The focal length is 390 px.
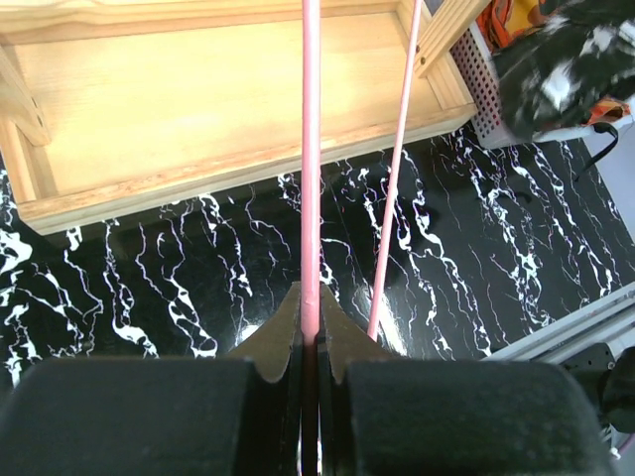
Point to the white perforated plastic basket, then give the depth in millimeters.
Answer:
(481, 94), 548 millimeters

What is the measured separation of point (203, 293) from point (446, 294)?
1.032ft

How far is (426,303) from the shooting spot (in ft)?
1.66

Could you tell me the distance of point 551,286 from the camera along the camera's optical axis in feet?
1.91

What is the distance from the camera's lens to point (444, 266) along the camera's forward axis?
531mm

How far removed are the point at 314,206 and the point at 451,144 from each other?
1.824 ft

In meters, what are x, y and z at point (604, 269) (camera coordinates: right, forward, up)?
(0.468, 0.627, -0.045)

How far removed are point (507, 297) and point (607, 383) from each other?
0.491 feet

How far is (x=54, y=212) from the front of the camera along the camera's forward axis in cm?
35.4

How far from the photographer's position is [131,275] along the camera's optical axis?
40.6 centimetres

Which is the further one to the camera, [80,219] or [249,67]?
[249,67]

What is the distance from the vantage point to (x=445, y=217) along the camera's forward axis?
553 mm

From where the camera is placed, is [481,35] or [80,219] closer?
[80,219]

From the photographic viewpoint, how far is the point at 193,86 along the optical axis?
47.8 cm

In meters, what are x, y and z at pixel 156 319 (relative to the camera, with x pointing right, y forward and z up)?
(-0.170, 0.402, -0.082)

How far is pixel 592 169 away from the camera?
2.240 feet

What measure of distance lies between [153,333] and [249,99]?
307 mm

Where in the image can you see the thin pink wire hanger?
(310, 149)

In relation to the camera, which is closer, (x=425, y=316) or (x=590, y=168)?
(x=425, y=316)
